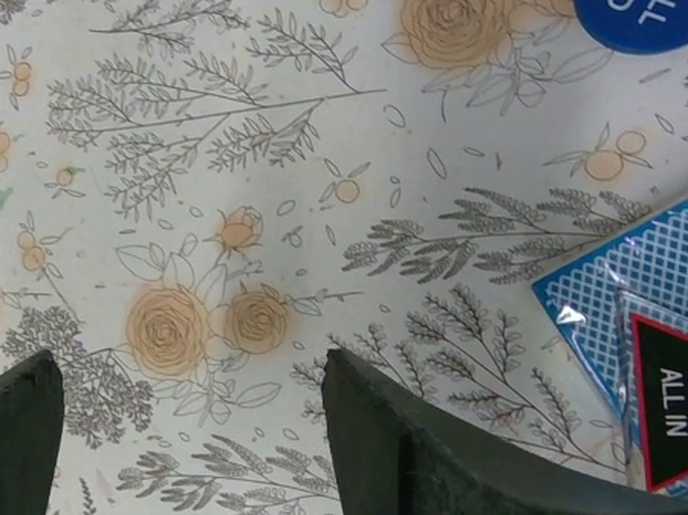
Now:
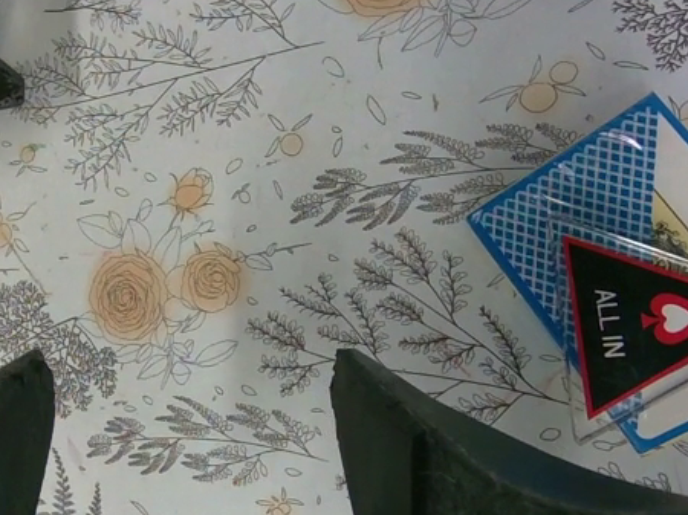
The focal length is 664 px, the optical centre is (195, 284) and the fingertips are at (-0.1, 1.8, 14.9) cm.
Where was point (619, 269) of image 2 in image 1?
[685, 349]
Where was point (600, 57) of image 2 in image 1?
[668, 130]
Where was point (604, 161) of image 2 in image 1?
[675, 240]
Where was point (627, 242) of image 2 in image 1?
out of view
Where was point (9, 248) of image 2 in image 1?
[42, 272]
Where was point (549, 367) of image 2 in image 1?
[599, 433]
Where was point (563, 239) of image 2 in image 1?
[631, 315]
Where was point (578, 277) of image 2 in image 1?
[644, 354]
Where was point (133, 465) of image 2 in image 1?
[166, 500]
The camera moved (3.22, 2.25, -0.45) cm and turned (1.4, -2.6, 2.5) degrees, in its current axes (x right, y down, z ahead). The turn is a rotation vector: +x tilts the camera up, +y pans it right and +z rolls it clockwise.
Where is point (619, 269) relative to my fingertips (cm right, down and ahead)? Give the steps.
Match in image 1: (685, 349)
Lens distortion: small
Corrected for the turn = (685, 349) rotated by (-1.4, 2.6, -2.5) degrees = (737, 345)
Parallax in x = 737 − 619 = 118 px
Pixels from centre = 737 − 195 = 542 px
Depth = (focal length × move right − pixels from centre × move ahead) / parallax = (664 × 3.22 − 542 × (-0.45)) / 118 = (2138.08 − (-243.9)) / 118 = 2381.98 / 118 = 20.2 cm
Right of the camera ≈ 13.1 cm
Down from the camera ≈ -0.5 cm
From the fingertips = (right, down, depth) − fingertips = (13.1, -0.5, 20.2) − (-0.1, 1.8, 14.9) = (13.2, -2.3, 5.3) cm
Is that point where the fingertips would close? no
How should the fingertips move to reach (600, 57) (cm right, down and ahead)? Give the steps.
Match in image 1: (668, 130)
Lens distortion: small
Corrected for the turn = (668, 130) rotated by (-1.4, 2.6, -2.5) degrees = (705, 120)
Parallax in x = 705 − 600 = 105 px
Pixels from centre = 705 − 195 = 510 px
Depth = (focal length × move right − pixels from centre × move ahead) / parallax = (664 × 3.22 − 510 × (-0.45)) / 105 = (2138.08 − (-229.5)) / 105 = 2367.58 / 105 = 22.5 cm
Right of the camera = (x − centre x) × depth / focal length = (600 − 195) × 22.5 / 664 = 13.7 cm
Down from the camera = (y − centre y) × depth / focal length = (57 − 284) × 22.5 / 664 = -7.7 cm
From the fingertips = (right, down, depth) − fingertips = (13.7, -7.7, 22.5) − (-0.1, 1.8, 14.9) = (13.8, -9.5, 7.6) cm
Is that point where the fingertips would close? no
